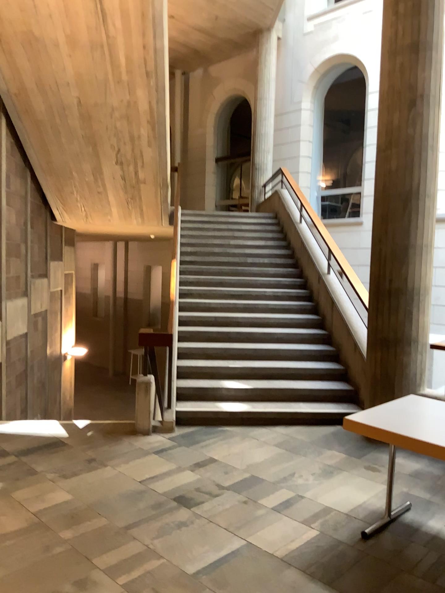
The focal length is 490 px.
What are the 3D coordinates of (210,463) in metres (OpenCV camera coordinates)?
(-0.08, 1.37, 3.89)

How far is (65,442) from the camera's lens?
4258 millimetres

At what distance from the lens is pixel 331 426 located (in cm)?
482

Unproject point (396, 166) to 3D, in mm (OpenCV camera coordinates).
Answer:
(1547, -1092, 4352)

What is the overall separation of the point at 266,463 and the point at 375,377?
54.6 inches

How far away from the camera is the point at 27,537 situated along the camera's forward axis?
2.78 meters

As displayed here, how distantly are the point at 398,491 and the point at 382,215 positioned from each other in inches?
92.0

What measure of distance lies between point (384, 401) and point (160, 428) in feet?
7.00

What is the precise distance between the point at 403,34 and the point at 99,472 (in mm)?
4413

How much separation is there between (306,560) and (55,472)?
196cm

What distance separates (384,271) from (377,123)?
1372mm

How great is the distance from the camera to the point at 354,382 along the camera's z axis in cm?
484

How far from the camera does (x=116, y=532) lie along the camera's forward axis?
2857 mm

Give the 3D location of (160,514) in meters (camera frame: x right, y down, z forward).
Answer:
(-0.39, 1.40, 3.08)

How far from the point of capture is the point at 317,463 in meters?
3.95

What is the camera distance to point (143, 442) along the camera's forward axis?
432cm

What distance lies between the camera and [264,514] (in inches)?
123

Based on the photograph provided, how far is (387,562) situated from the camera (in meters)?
2.66
